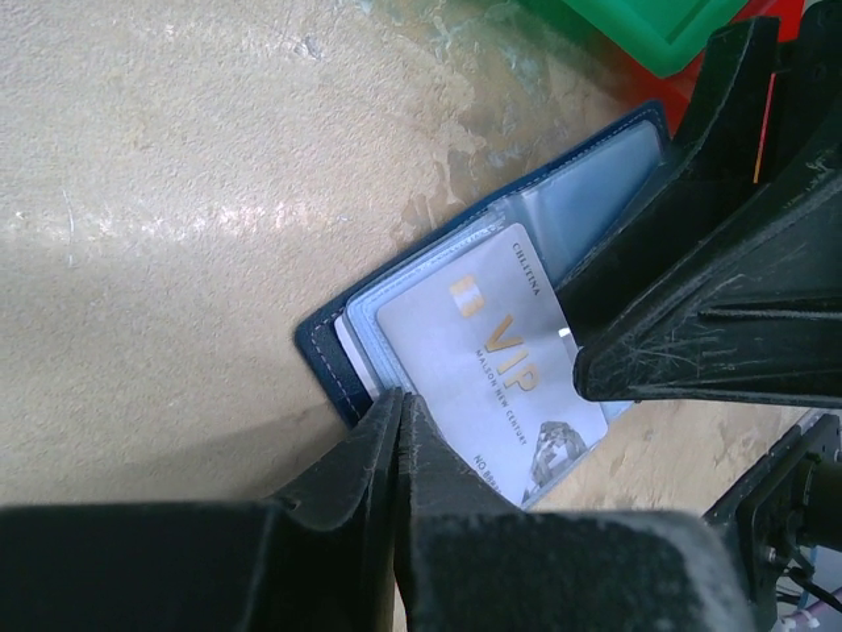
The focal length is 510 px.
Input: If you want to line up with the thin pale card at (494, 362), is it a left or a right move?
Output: Right!
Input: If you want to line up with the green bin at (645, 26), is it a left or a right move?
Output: Right!
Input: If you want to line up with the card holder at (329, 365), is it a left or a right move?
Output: Left!
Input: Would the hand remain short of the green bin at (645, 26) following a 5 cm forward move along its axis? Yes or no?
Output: yes
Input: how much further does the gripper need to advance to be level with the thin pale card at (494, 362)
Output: Around 16 mm forward.
